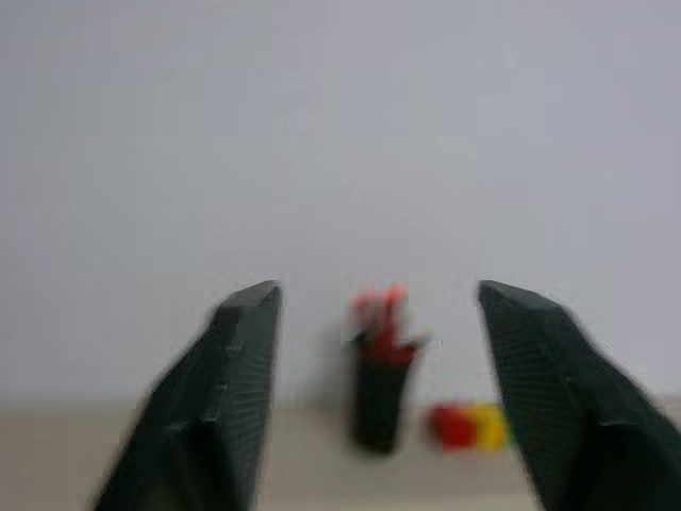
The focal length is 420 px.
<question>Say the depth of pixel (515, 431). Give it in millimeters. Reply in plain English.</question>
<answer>84 mm from the camera.</answer>
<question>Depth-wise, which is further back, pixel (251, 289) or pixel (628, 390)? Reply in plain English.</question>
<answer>Farther: pixel (251, 289)</answer>
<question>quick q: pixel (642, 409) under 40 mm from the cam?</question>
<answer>no</answer>
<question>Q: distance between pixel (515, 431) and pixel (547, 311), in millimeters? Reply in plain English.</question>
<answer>About 26 mm, straight-line.</answer>
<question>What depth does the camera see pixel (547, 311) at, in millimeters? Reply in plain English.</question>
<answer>I'd estimate 78 mm.</answer>
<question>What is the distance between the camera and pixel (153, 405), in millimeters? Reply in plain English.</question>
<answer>I'd say 64 mm.</answer>
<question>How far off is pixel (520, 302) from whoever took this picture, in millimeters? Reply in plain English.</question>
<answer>Pixel (520, 302) sits about 82 mm away.</answer>
